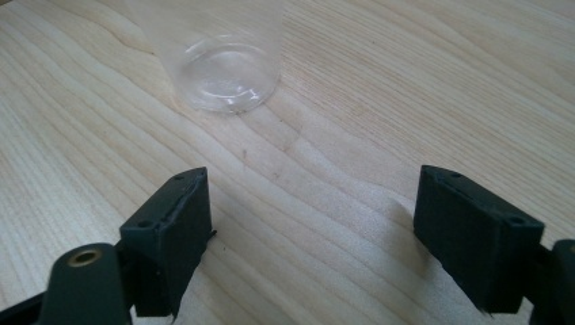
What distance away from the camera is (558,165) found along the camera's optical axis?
115 mm

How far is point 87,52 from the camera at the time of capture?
14.9cm

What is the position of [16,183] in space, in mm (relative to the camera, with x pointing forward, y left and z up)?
(112, 103, -8)

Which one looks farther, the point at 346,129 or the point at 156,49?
the point at 156,49

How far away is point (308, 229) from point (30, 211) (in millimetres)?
100

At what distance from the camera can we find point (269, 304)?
0.09m

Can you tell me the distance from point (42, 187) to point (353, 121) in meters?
0.12

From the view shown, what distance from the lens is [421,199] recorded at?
84mm

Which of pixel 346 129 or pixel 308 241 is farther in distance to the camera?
pixel 346 129

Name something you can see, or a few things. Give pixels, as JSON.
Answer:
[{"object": "glass", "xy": [217, 54]}]

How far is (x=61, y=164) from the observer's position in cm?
11.5

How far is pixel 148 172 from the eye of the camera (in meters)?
0.11

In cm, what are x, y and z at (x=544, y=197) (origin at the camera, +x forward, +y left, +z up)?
(10.8, -9.5, -1.3)

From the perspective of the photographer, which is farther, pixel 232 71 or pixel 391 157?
pixel 232 71

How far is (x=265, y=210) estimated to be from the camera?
0.11 metres

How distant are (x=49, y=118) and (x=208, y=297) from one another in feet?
0.35

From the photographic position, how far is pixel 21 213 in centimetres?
10.6

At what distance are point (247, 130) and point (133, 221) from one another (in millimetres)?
70
